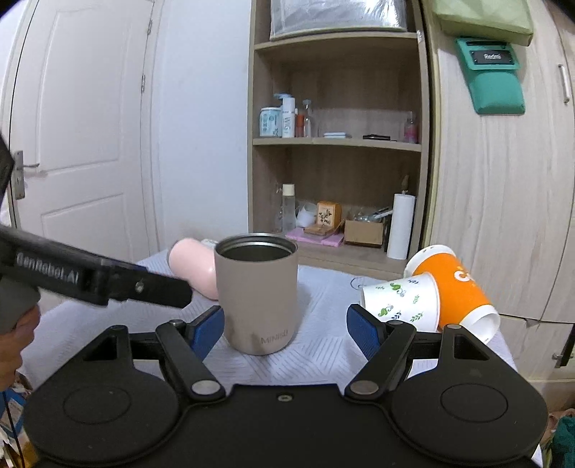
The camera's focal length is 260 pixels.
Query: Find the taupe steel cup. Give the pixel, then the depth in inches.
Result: 257,295, 8.7 in
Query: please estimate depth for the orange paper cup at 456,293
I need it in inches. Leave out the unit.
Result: 10.0
